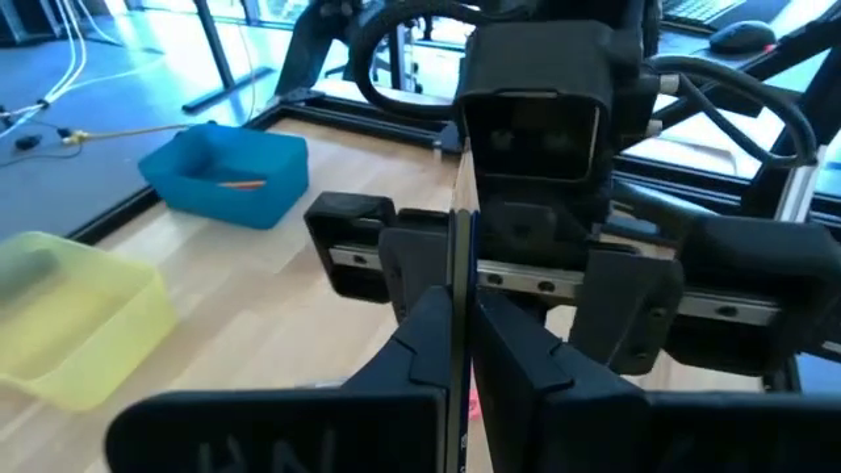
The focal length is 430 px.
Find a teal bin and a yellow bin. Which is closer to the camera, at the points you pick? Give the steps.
Teal bin: pixel (217, 157), depth ≈ 63.7 cm
Yellow bin: pixel (86, 308), depth ≈ 44.5 cm
Comparison: 44.5 < 63.7
Answer: yellow bin
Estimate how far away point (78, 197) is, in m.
2.119
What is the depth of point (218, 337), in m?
0.418
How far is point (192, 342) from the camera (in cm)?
41.4
